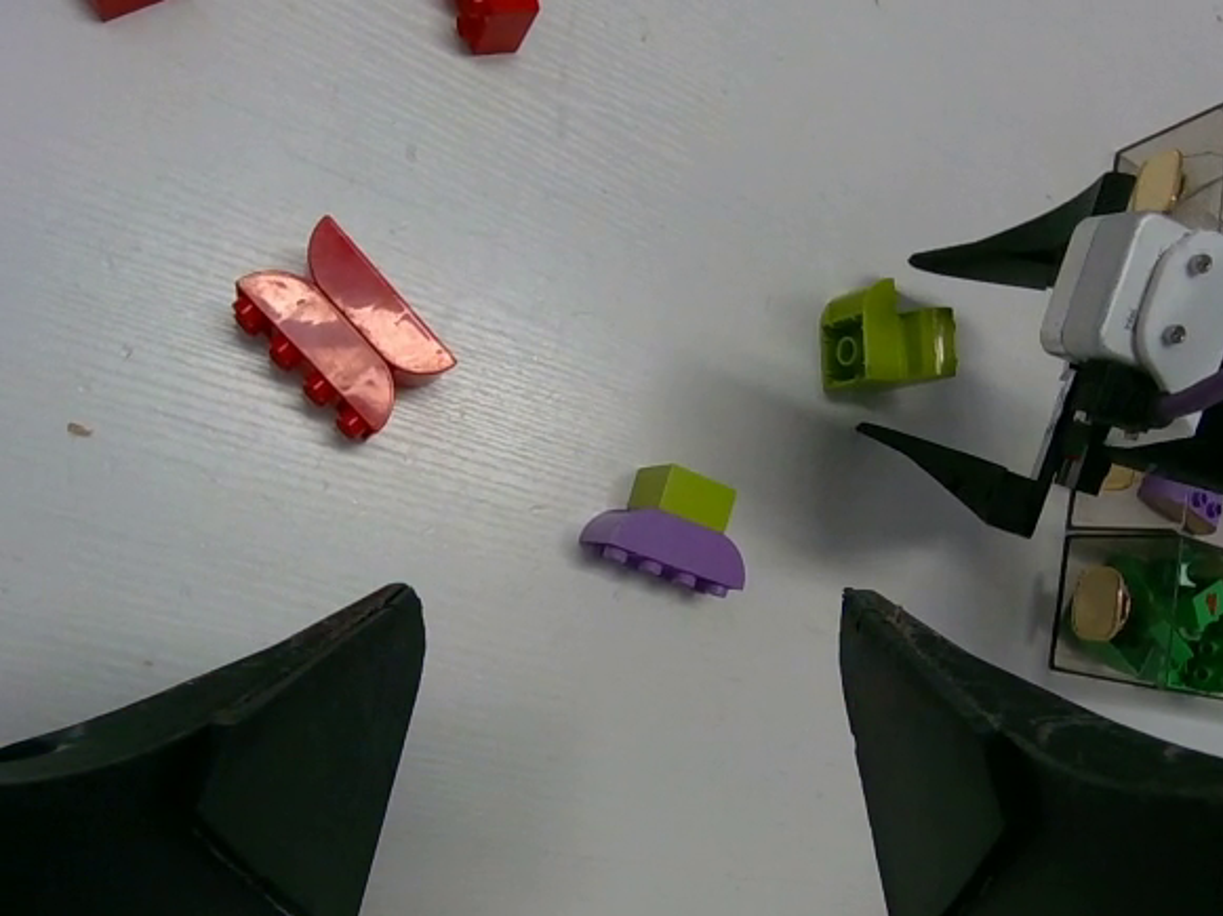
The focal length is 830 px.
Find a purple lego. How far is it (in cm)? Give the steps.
Location: (666, 546)
Edges: (593, 520), (744, 574)
Size in the image = √((744 − 593)² + (574 − 520)²) = 160 px
True size ≈ 6.5 cm
Distance from the camera = focal length × true size ÷ size in the image = 830 × 6.5 ÷ 160 = 33.7 cm
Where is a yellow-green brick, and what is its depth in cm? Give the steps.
Location: (676, 489)
Edges: (634, 481), (731, 507)
Size in the image = √((731 − 634)² + (507 − 481)²) = 100 px
True size ≈ 4.2 cm
Distance from the camera = focal length × true size ÷ size in the image = 830 × 4.2 ÷ 100 = 34.9 cm
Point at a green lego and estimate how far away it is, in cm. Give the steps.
Location: (876, 346)
Edges: (822, 338), (955, 329)
Size in the image = √((955 − 822)² + (338 − 329)²) = 133 px
True size ≈ 6.0 cm
Distance from the camera = focal length × true size ÷ size in the image = 830 × 6.0 ÷ 133 = 37.4 cm
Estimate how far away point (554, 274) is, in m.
0.340
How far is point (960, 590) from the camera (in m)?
0.436
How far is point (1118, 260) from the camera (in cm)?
22.5
